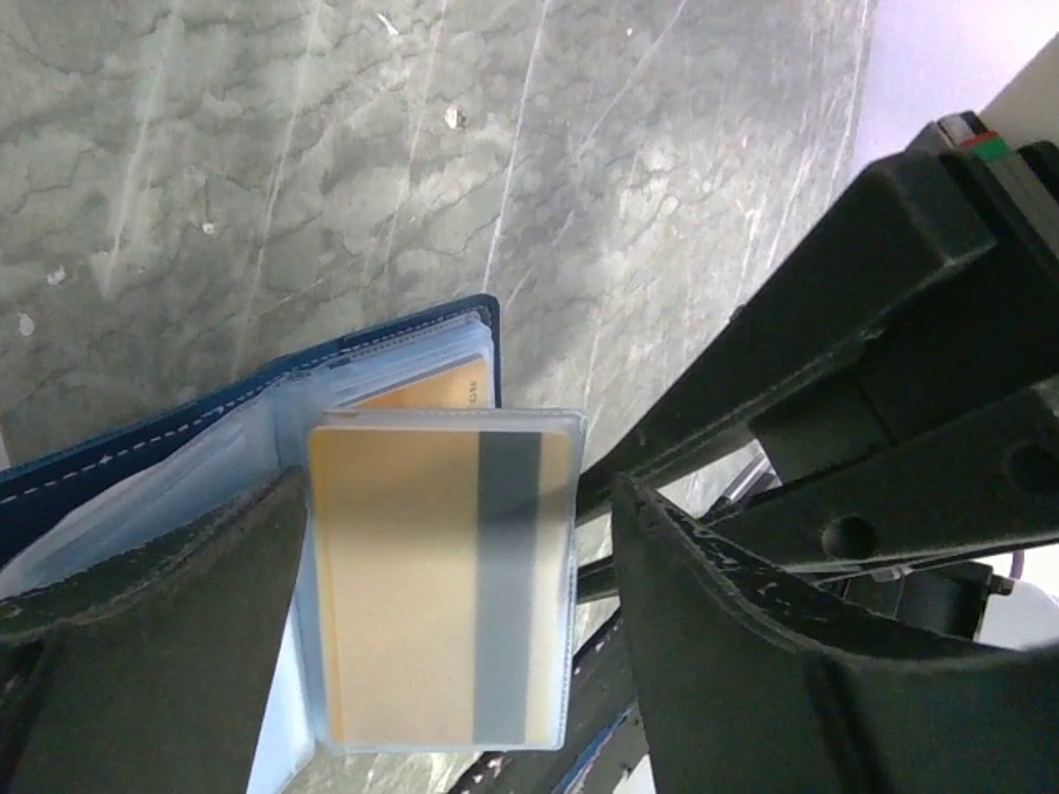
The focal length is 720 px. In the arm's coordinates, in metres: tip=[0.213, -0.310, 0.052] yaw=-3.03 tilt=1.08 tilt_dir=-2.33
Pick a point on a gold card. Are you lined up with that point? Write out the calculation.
Gold card: pixel (424, 579)
Where the gripper would land if it went straight down: (457, 485)
Offset right in the picture ~ -0.002 m
Offset up in the picture ~ -0.023 m
Picture right, in the arm's axes = (cos(yaw), sin(yaw)) = (cos(-3.03), sin(-3.03)) = (-0.994, -0.111)
Picture up, in the arm's axes = (-sin(yaw), cos(yaw)) = (0.111, -0.994)
Move = offset right * picture right + offset up * picture up = -0.002 * (-0.994, -0.111) + (-0.023) * (0.111, -0.994) = (-0.001, 0.023) m
New position = tip + move = (0.213, -0.310) + (-0.001, 0.023) = (0.212, -0.287) m
Distance to move = sqrt((-0.001)**2 + 0.023**2) = 0.023 m
Lined up (within 0.02 m)? 0.023 >= 0.02, so no
